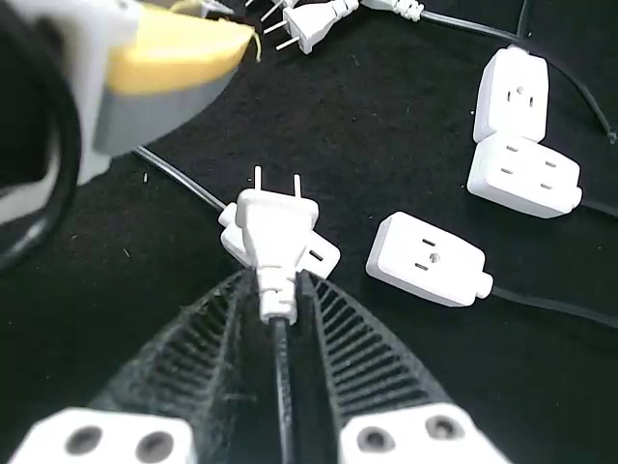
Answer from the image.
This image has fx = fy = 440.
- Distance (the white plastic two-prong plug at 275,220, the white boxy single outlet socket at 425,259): 0.096 m.
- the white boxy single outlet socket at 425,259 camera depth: 0.197 m.
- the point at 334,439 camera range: 0.077 m.
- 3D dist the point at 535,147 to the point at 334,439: 0.193 m.
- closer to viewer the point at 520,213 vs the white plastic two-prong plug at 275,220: The white plastic two-prong plug at 275,220.
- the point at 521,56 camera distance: 0.231 m.
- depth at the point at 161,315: 0.198 m.
